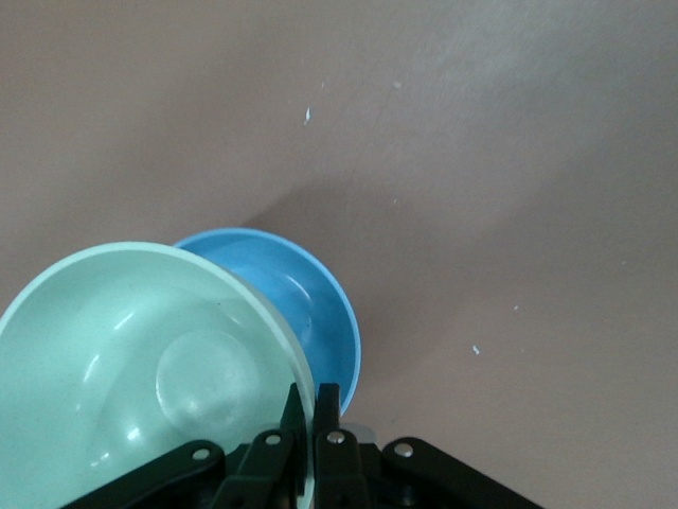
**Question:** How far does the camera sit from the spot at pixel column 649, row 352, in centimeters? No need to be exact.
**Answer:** 26

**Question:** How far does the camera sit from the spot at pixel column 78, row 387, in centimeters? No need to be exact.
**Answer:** 18

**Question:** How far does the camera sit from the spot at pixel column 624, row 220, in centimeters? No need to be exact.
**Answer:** 25

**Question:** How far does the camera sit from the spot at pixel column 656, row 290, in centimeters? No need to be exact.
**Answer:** 25

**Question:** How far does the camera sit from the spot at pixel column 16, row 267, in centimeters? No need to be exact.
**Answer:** 29

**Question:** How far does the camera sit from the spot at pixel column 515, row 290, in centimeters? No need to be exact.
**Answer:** 26

